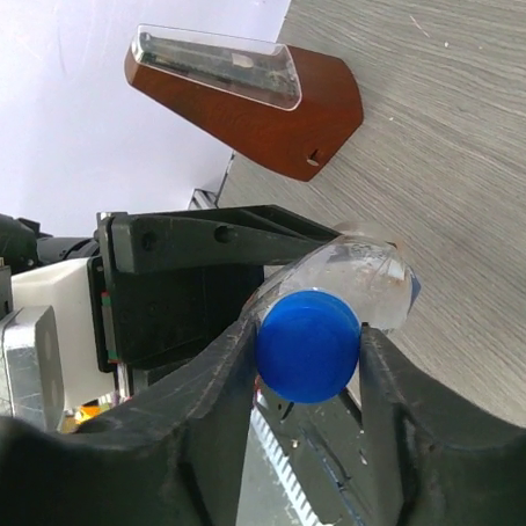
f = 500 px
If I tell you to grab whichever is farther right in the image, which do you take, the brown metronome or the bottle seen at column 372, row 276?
the bottle

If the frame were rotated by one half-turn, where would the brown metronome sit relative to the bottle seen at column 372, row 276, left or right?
right

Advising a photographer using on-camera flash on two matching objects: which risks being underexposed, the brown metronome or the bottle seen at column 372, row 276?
the brown metronome

